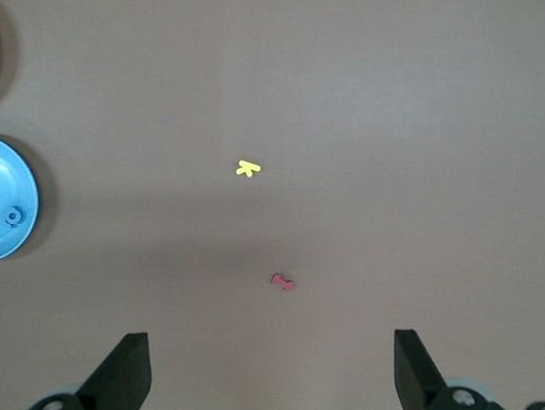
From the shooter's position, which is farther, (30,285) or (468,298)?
(30,285)

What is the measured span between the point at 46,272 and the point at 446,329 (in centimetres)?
64.4

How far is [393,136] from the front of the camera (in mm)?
614

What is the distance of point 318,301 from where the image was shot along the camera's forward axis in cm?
66.3

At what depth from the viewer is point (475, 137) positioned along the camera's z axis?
0.606 metres

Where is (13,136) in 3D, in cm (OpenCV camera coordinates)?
(-39.5, -10.6, 65.2)

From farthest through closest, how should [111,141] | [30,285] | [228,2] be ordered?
1. [30,285]
2. [111,141]
3. [228,2]

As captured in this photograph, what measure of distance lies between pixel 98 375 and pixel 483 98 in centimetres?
63.3

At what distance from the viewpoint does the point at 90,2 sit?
2.012ft

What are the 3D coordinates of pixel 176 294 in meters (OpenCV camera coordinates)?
(-0.150, 0.141, 0.676)

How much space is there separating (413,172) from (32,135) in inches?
22.99

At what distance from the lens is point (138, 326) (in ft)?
2.258

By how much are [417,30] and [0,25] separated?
2.027ft

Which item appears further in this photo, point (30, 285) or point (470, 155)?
point (30, 285)

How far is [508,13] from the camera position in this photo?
1.887 ft

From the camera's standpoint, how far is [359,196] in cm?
63.2

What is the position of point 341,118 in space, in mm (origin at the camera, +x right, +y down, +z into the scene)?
(104, -129, 616)

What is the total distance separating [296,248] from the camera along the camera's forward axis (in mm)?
652

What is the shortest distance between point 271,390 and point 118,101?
1.690 feet

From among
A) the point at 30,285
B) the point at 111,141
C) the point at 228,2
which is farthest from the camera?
the point at 30,285

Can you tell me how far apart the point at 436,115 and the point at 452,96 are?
0.036m

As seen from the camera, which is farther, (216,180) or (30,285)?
(30,285)

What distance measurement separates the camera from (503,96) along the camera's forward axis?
594 millimetres
